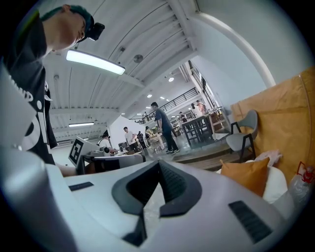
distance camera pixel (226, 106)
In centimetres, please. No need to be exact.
Its depth is about 163 cm.
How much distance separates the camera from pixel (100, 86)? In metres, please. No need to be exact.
I'd estimate 1.71 m.
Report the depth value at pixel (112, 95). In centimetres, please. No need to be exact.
233 cm, roughly.
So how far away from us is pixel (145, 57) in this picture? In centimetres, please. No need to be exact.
Pixel (145, 57) sits about 145 cm away.
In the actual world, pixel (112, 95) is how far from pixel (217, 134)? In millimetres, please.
That's roughly 3752 mm.
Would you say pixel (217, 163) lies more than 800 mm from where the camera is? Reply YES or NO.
YES
